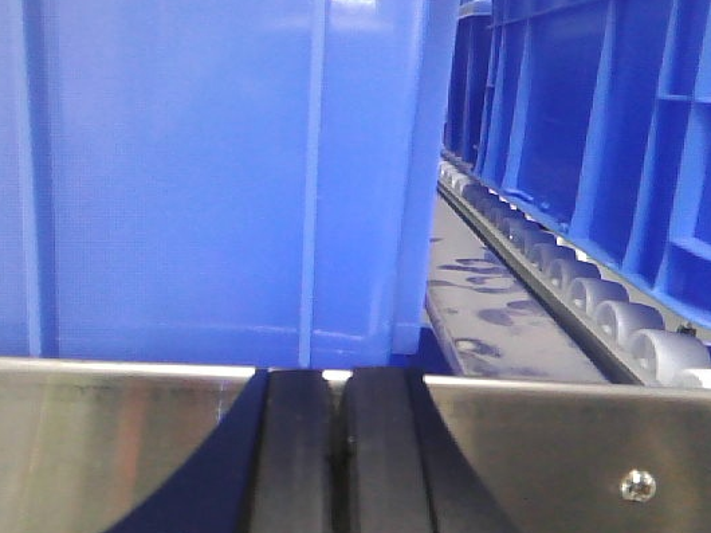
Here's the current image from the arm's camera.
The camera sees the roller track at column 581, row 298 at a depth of 351 mm.
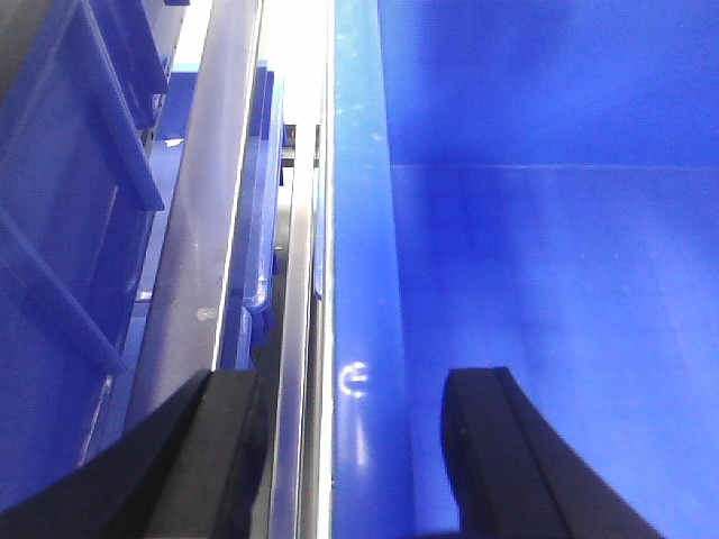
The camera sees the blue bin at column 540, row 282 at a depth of 315 mm.
